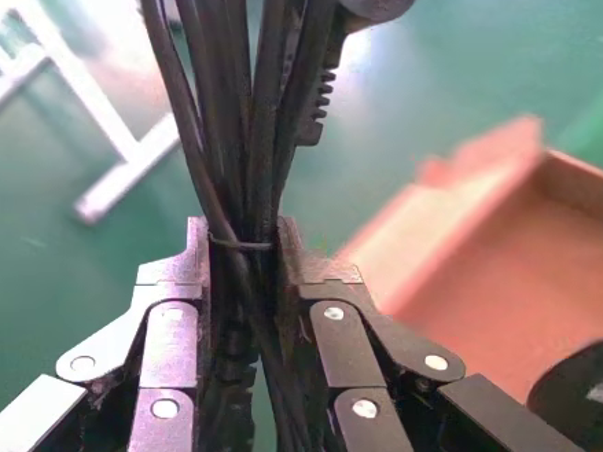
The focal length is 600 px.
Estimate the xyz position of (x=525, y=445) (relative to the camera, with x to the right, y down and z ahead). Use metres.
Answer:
(0.032, 0.032, 0.092)

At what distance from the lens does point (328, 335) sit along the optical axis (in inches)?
4.41

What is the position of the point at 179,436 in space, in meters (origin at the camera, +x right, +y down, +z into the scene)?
(-0.018, 0.031, 0.086)

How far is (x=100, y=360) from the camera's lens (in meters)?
0.102

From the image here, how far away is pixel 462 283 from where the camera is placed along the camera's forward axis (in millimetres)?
515

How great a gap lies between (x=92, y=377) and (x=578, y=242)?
48.7 cm

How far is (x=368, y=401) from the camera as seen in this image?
0.097 metres

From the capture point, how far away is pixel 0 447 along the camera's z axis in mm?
81

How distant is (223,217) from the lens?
5.63 inches

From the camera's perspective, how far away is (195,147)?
0.456ft

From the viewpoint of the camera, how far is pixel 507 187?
1.763ft

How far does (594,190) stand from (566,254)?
0.188 ft

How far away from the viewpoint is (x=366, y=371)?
0.340 ft

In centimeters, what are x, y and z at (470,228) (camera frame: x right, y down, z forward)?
(14.0, 0.3, 53.4)
